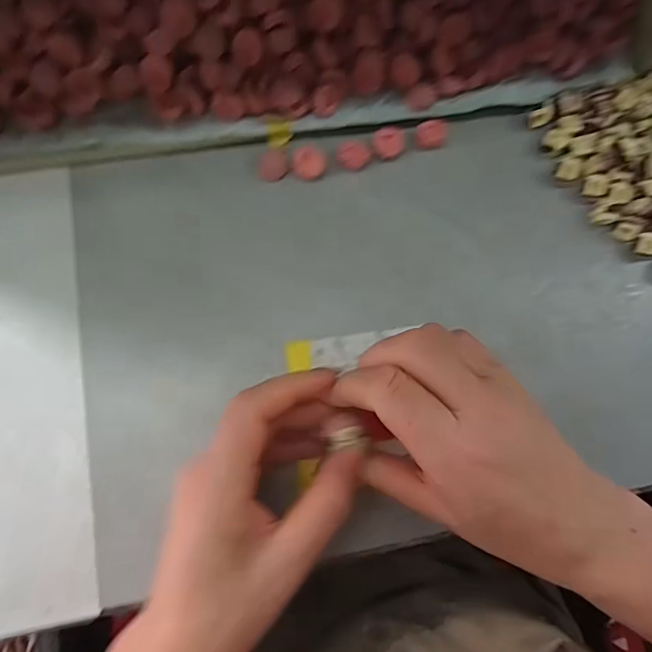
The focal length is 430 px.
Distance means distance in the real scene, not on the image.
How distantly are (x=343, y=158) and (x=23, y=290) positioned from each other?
8.66 inches

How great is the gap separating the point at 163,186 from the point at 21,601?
9.80 inches

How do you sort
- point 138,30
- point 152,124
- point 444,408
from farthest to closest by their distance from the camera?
point 152,124, point 138,30, point 444,408

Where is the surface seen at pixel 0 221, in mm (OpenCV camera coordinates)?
(-204, -66, 271)

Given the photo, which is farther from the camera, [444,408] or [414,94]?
[414,94]

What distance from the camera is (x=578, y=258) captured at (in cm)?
29.3

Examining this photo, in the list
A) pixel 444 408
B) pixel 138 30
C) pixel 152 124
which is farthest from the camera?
pixel 152 124

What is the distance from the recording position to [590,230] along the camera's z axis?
0.968 ft

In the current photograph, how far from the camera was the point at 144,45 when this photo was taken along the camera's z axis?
10.08 inches

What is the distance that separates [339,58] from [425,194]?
0.341 ft

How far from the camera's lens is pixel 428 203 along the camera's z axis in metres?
0.29

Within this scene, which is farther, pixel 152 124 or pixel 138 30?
pixel 152 124

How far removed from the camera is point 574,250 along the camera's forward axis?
0.29m

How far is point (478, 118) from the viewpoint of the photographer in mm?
303

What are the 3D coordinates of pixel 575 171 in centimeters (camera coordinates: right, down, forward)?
(17.0, -10.5, 29.4)

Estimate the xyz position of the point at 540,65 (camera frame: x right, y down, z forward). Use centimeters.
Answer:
(15.0, -18.2, 30.3)

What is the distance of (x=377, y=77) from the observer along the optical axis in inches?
11.34

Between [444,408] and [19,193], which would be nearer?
[444,408]

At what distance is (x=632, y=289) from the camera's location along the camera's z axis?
0.29 meters

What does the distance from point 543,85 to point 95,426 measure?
1.209 ft

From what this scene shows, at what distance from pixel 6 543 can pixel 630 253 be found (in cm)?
42.1

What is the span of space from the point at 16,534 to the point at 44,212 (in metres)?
0.19

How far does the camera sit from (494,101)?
300mm
